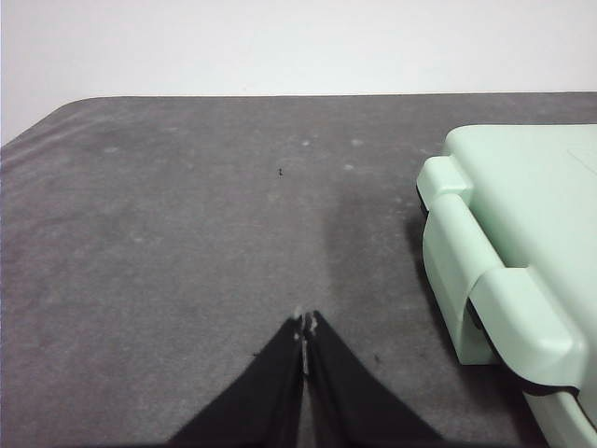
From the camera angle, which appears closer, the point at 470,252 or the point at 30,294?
the point at 470,252

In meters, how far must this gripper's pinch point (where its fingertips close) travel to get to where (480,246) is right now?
0.132

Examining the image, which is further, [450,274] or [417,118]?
[417,118]

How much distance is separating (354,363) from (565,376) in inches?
4.77

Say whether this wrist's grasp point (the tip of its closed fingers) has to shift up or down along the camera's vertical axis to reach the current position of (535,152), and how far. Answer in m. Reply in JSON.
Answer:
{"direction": "up", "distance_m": 0.078}

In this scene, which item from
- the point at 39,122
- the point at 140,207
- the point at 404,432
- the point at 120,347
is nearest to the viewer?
the point at 404,432

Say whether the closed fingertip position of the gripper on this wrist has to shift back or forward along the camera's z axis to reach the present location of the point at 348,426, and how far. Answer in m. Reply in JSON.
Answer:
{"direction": "back", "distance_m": 0.054}

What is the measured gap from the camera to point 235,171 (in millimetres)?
460

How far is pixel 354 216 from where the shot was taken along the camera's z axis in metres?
0.382

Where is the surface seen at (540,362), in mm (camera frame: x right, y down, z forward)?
(91, 53, 164)

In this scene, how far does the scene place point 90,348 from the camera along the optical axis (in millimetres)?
259

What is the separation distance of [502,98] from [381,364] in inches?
22.36

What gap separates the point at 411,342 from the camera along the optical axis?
0.856ft

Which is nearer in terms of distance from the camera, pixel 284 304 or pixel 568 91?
pixel 284 304

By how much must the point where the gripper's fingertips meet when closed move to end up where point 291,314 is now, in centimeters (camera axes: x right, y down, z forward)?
(-1.0, 3.0, 15.9)

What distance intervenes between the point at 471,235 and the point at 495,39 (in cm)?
55.1

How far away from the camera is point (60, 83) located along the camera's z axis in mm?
667

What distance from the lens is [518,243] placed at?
0.211m

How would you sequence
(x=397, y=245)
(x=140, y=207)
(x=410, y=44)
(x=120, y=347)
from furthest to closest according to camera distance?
(x=410, y=44)
(x=140, y=207)
(x=397, y=245)
(x=120, y=347)

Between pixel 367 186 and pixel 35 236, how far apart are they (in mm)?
302

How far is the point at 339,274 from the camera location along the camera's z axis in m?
0.315

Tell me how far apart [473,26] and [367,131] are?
26.0 centimetres

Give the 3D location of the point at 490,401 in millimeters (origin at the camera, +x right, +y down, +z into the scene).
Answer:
(98, 94, 227)

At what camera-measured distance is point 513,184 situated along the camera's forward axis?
24.8 centimetres

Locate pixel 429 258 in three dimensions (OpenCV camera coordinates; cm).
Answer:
(8.1, 2.2, 27.8)

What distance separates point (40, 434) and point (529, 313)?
23.9 cm

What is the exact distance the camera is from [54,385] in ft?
0.778
